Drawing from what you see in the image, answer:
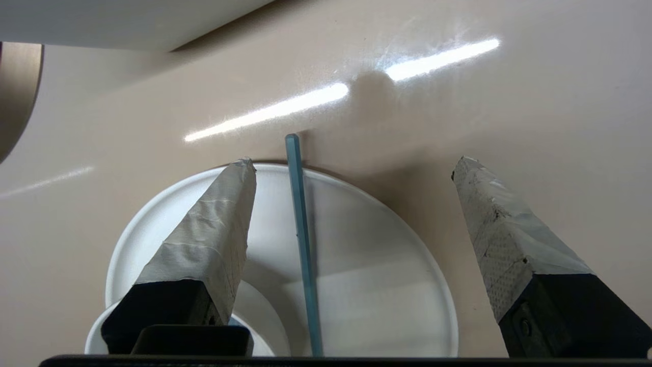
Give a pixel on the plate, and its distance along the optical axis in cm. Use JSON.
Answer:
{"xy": [377, 285], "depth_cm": 20.2}

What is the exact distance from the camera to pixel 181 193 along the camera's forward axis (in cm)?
20.4

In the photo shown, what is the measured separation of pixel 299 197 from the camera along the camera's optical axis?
0.186 meters

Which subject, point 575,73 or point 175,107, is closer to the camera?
point 575,73

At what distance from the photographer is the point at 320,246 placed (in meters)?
0.201

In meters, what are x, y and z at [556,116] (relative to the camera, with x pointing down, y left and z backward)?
(-0.037, -0.121, -0.173)

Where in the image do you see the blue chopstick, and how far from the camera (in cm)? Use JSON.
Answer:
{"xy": [300, 213], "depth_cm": 18.9}

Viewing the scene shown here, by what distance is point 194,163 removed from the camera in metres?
0.204

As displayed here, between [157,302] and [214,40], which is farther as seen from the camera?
[214,40]

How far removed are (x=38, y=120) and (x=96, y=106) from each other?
0.044 metres

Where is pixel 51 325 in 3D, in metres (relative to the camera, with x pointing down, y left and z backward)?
(0.108, 0.213, -0.255)

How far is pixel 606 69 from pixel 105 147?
0.937 ft

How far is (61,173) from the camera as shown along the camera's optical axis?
21.8 cm

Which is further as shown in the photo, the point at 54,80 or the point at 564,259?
the point at 54,80

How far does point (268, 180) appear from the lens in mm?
195

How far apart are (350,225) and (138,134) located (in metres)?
0.141

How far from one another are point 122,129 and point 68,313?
15.5cm

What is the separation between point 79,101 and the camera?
0.204 meters

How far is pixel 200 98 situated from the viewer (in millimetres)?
194
